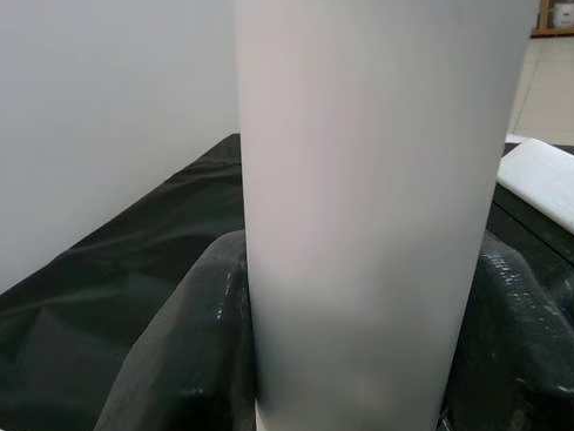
<question>What is the direct line distance between point (325, 392) and point (18, 358) in mm? A rough figure will do.</question>
<answer>442</answer>
<question>Depth to point (348, 324), please. Give it in mm. A rough figure will do.</question>
<answer>62</answer>
<question>Please give distance of the leg at (375, 156) from point (234, 250). Give it in mm. A rough figure will do.</question>
<answer>30</answer>
<question>Can you tell how far the leg at (375, 156) is from the camera in mm? A rough figure will do.</question>
<answer>55</answer>
<question>Length of the straight line joining point (348, 324) and point (461, 315) in mm? A rough figure will do.</question>
<answer>19</answer>
